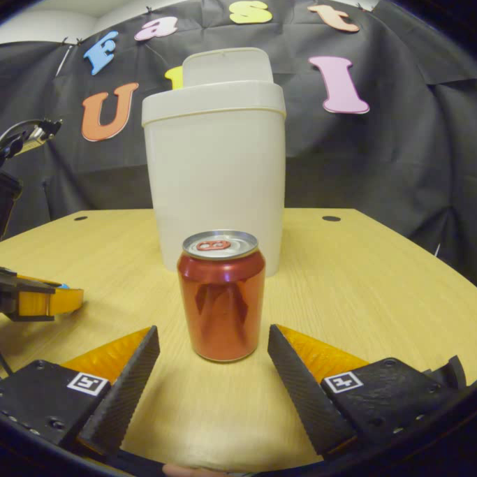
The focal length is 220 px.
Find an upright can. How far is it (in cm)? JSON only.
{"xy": [221, 294], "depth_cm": 14.0}
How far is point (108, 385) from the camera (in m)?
0.066
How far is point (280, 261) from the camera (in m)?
0.356
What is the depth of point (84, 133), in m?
0.796
